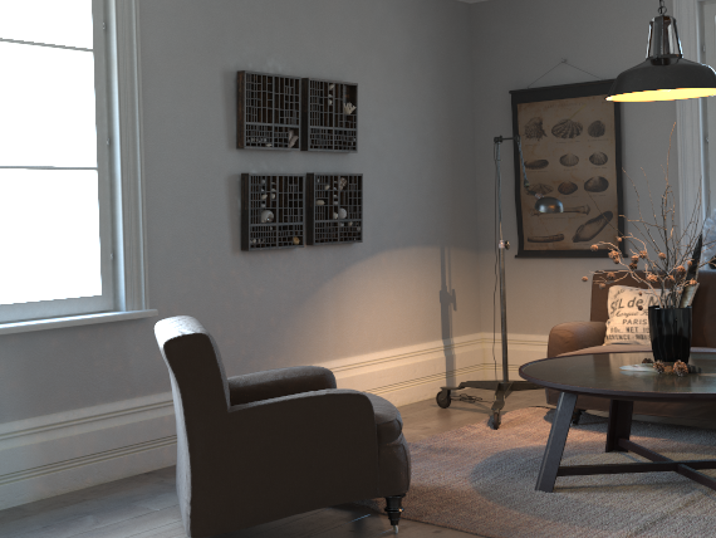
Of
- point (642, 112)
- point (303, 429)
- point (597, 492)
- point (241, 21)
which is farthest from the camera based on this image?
point (642, 112)

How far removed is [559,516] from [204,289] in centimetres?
219

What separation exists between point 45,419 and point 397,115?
3.20 m

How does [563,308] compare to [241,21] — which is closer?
[241,21]

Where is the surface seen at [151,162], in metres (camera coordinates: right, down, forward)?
(-1.01, -0.52, 5.39)

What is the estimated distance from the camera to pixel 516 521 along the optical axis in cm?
435

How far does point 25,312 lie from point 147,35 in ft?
4.92

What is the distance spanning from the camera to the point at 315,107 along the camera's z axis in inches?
249

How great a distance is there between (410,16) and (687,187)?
203 cm

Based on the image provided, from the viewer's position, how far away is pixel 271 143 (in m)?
6.03

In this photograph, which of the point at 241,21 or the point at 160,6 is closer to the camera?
the point at 160,6

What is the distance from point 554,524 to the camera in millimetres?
4296

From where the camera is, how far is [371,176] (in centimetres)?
686

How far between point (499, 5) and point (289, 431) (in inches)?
177

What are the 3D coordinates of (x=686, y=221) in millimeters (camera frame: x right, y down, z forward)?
(1994, -292, 6977)

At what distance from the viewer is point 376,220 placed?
6.90 meters

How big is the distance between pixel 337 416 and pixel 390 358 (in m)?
2.89

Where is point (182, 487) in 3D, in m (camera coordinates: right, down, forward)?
(-0.67, 0.83, 4.26)

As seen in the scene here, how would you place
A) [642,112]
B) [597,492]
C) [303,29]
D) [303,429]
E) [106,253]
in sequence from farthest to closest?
[642,112], [303,29], [106,253], [597,492], [303,429]

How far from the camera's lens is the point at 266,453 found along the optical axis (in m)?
4.05

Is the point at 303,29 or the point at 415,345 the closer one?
the point at 303,29

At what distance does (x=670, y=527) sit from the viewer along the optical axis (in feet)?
13.9

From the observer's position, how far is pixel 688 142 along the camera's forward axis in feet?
22.8
